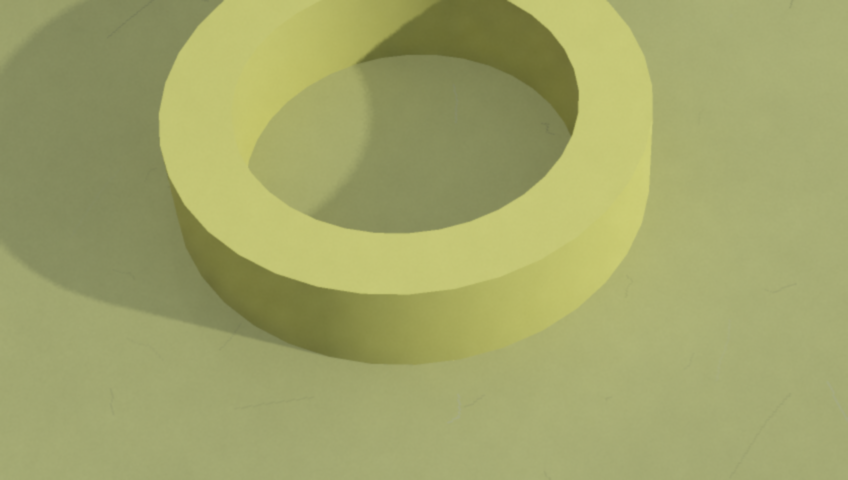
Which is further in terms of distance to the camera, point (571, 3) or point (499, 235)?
point (571, 3)

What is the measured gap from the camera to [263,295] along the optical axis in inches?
15.84

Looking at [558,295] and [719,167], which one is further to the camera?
[719,167]

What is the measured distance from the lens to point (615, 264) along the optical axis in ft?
1.370

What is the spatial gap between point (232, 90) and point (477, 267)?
0.245 feet

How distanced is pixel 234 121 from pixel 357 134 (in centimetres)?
3.4

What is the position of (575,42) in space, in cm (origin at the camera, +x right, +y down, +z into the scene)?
(3.4, -4.4, 43.0)

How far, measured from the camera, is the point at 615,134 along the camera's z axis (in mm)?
412

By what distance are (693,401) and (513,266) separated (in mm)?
47

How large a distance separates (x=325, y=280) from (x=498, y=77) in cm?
9.0

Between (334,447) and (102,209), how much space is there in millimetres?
86

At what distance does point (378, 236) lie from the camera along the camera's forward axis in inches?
15.64

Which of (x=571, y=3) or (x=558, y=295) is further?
(x=571, y=3)

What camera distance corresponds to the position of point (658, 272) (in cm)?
41.8

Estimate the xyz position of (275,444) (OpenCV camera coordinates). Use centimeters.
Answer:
(-3.0, 4.2, 39.5)

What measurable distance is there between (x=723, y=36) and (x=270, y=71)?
10.9 cm

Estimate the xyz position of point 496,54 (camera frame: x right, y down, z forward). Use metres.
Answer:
(0.017, -0.044, 0.456)

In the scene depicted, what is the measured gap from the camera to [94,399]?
405 mm

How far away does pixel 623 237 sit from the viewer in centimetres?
41.5

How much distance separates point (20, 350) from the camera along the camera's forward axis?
0.414 metres

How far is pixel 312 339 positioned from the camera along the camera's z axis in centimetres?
40.6
